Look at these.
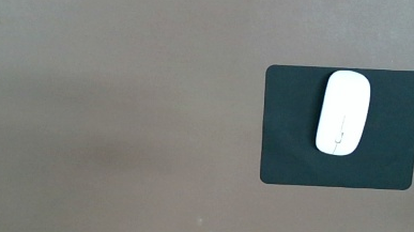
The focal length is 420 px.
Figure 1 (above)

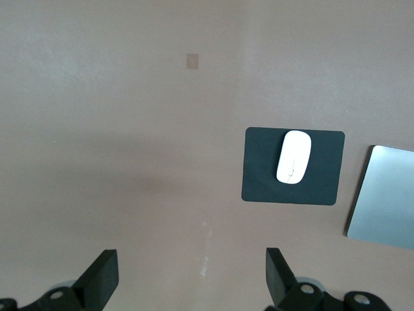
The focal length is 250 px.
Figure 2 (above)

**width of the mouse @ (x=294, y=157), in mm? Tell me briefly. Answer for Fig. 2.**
59 mm

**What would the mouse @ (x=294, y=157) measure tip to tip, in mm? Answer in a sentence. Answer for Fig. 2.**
It comes to about 114 mm.

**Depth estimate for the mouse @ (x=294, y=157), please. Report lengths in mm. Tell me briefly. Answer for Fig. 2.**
Maybe 518 mm.

